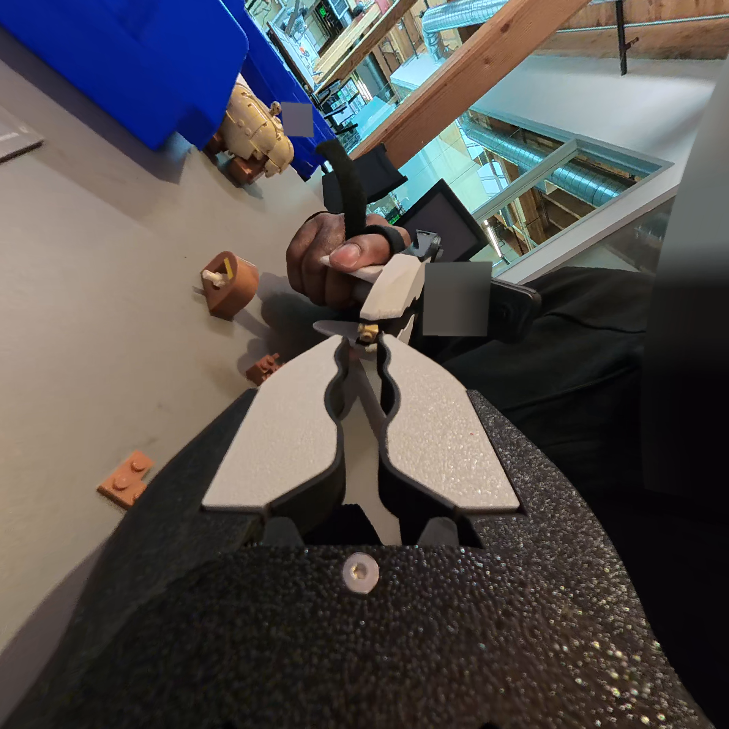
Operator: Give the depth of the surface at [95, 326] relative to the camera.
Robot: About 128 mm
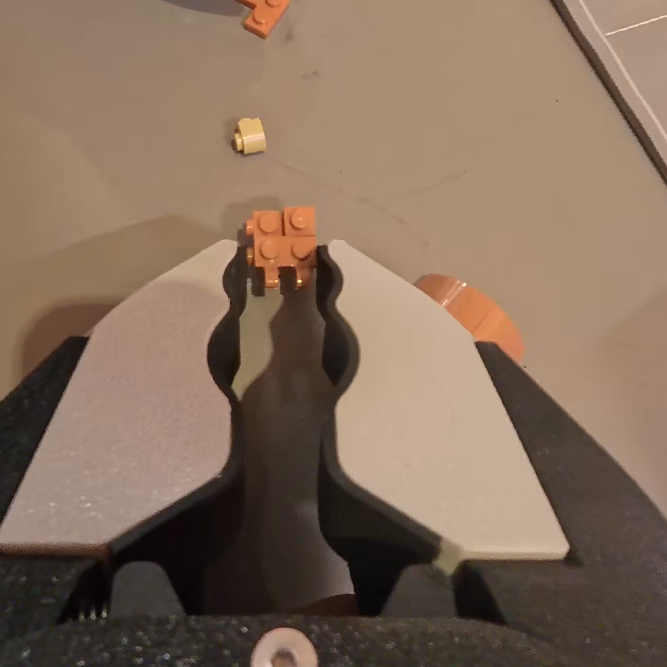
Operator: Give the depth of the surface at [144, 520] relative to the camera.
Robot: About 66 mm
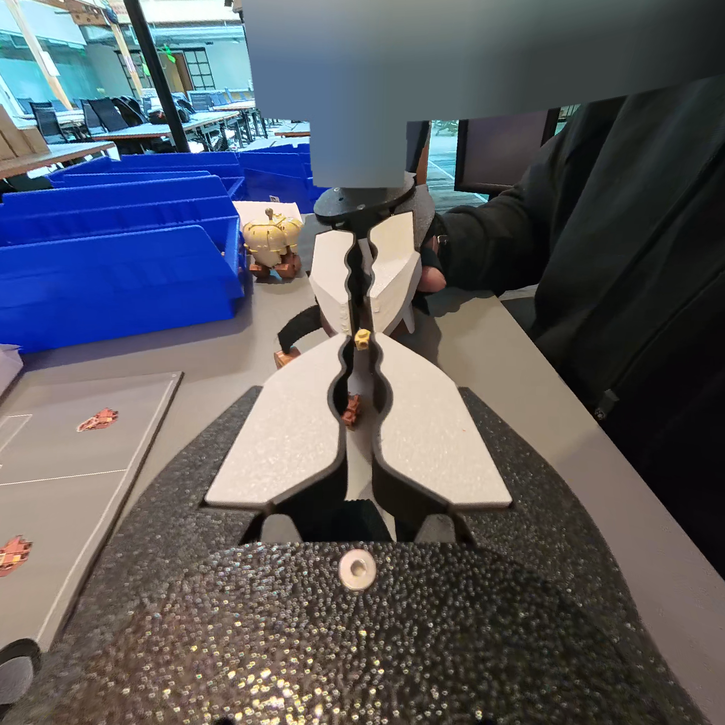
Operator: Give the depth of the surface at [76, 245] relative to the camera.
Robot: About 243 mm
